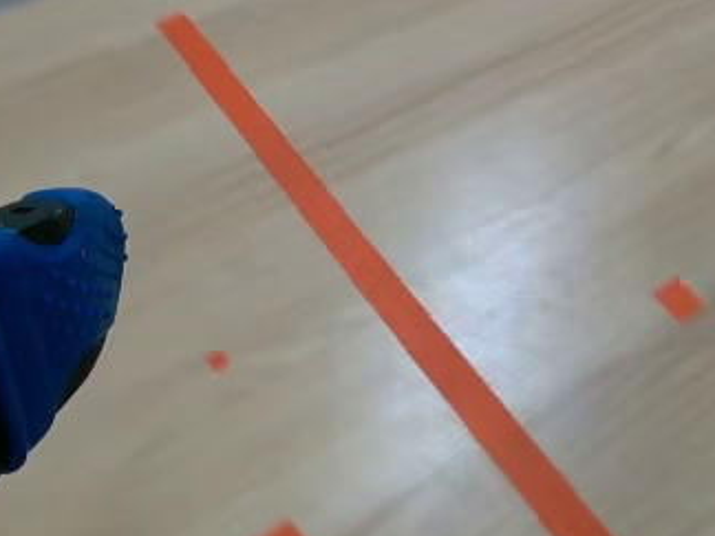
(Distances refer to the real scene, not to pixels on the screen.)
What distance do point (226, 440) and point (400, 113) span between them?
0.212 metres

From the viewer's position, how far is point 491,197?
453 millimetres

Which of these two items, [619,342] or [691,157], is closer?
[619,342]

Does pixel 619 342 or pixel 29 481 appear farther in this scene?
pixel 619 342

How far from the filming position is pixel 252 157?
469 millimetres

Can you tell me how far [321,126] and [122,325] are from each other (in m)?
0.156

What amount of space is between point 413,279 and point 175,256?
117 mm

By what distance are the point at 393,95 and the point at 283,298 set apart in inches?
5.97

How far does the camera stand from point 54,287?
9.8cm

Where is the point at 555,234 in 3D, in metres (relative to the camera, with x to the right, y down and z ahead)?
(0.101, -0.017, 0.439)

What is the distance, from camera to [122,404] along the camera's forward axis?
0.384 m

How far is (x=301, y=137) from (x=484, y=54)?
13.1 cm

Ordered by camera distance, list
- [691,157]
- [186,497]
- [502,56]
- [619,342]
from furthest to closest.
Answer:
1. [502,56]
2. [691,157]
3. [619,342]
4. [186,497]

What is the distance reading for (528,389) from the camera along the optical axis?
388 millimetres

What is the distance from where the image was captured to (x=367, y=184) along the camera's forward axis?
458mm

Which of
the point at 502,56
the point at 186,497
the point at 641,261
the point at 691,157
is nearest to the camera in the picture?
the point at 186,497

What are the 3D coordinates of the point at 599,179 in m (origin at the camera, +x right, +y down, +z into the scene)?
(0.131, -0.048, 0.461)

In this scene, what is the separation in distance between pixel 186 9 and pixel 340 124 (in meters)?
0.142

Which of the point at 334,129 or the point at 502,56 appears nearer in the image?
the point at 334,129

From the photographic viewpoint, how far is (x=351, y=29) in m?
0.533

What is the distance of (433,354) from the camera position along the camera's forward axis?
398 millimetres

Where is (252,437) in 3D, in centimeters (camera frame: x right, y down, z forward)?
(-4.4, 7.1, 37.6)

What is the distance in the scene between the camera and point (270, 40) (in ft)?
1.726
